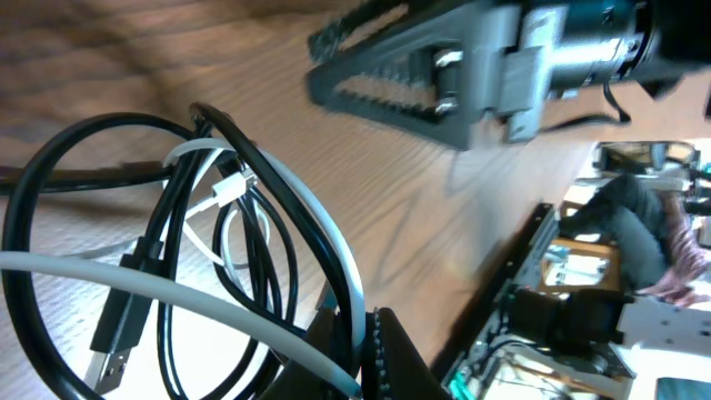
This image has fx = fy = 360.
| nearer of the surface at (363, 330) and the surface at (222, 345) | surface at (363, 330) |
| real distance the surface at (222, 345) to the surface at (363, 330) (cm) | 19.3 |
| nearest pick (the surface at (263, 161), the surface at (514, 343)) | surface at (263, 161) |
| the surface at (494, 200) behind the surface at (433, 100) (depth) (cm) | 32.4 |
| measured depth of the surface at (472, 358) (cm) | 44.1 |
| dist the surface at (472, 358) to the surface at (263, 161) (cm) | 42.5 |
